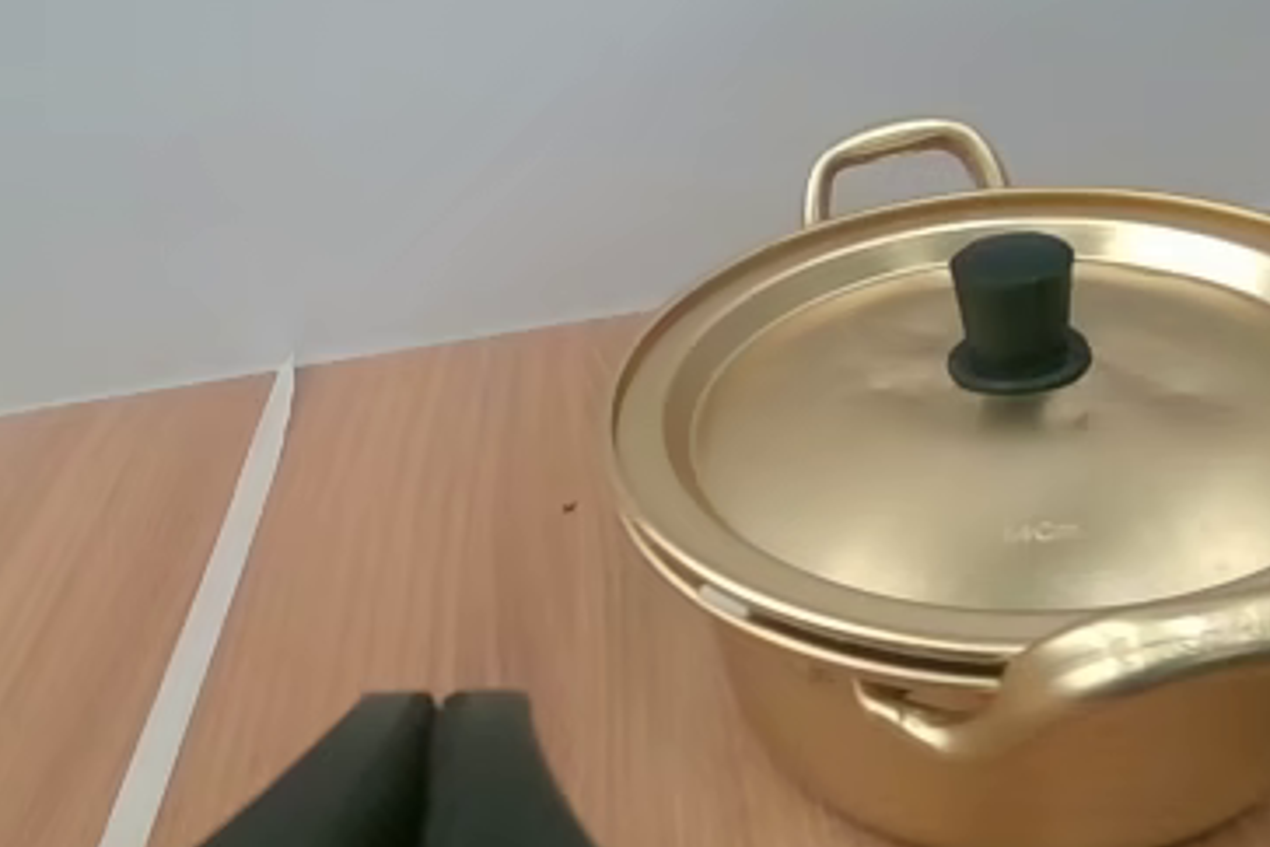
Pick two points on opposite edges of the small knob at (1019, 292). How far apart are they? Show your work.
True span ≈ 3.2 cm
Opposite edges: (1019, 232), (1019, 397)
Apparent span = 397 − 232 = 165 px
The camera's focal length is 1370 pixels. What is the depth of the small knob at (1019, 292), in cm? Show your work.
Distance from the camera = focal length × true span / apparent span = 1370 × 3.2 / 165 = 26.6 cm
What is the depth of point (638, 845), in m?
0.289
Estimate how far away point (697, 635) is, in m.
0.343
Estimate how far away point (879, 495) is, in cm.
25.7
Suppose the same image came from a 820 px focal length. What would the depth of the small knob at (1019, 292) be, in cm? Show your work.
Distance from the camera = focal length × true span / apparent span = 820 × 3.2 / 165 = 15.9 cm
